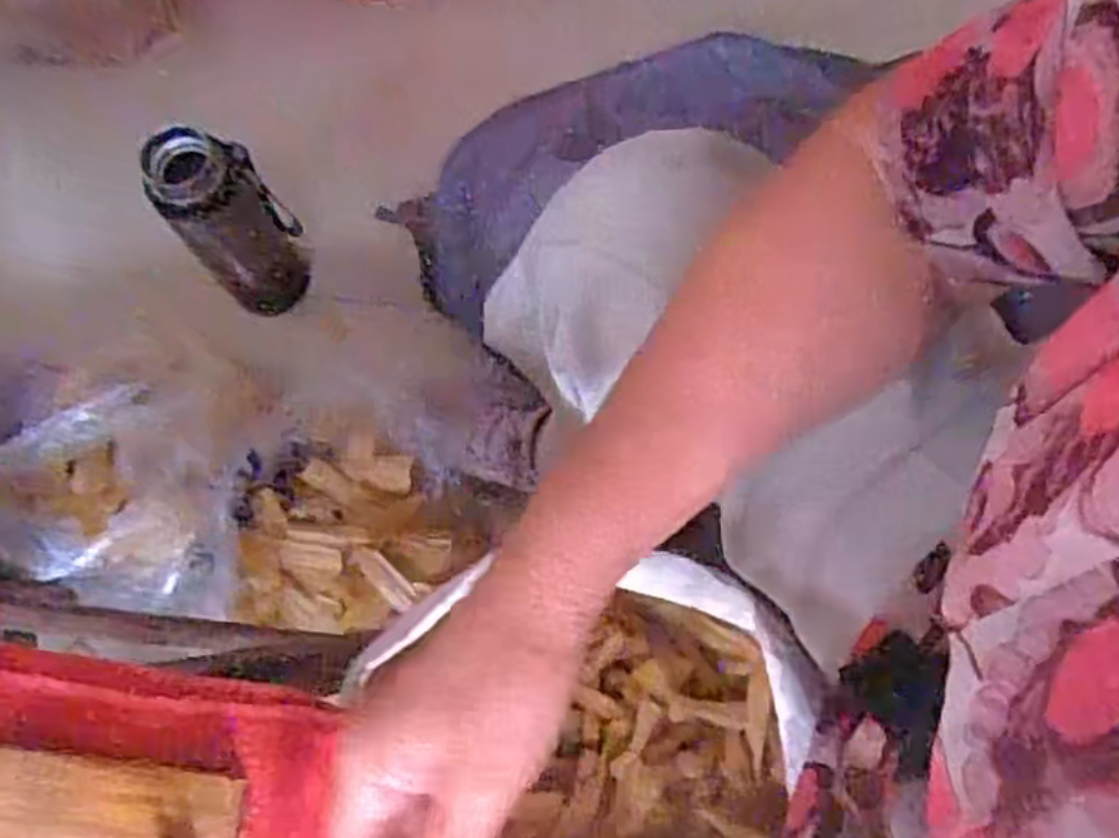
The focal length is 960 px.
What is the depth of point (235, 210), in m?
0.76
